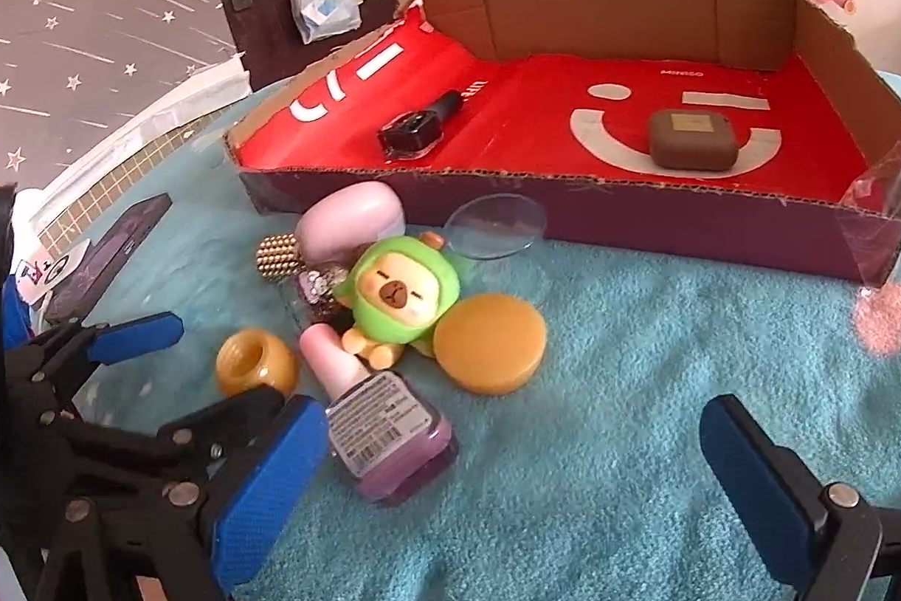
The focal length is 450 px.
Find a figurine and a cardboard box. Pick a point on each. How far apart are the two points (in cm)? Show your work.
Figurine: pixel (401, 284), depth ~ 15.1 cm
Cardboard box: pixel (570, 27), depth ~ 36.6 cm
Difference in the image plane ~ 24.1 cm
Depth difference = 36.6 - 15.1 = 21.5 cm
Straight-line distance = sqrt(difference in the image plane**2 + depth difference**2) = sqrt(24.1**2 + 21.5**2) = 32.3 cm
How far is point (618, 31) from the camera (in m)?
0.351
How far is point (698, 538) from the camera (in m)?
0.100
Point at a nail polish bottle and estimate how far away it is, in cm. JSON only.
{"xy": [393, 441], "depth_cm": 11.9}
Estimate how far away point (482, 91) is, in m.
0.352
